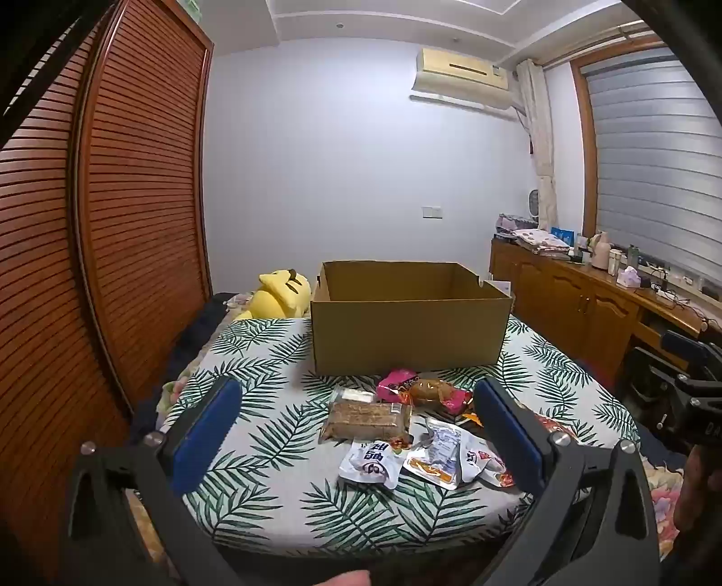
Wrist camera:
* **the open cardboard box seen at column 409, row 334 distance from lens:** 15.2 in
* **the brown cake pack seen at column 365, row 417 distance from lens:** 11.6 in
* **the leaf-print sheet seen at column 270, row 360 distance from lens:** 17.3 in
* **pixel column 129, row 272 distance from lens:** 23.8 in
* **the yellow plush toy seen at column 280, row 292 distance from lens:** 40.9 in
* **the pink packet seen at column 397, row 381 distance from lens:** 13.9 in
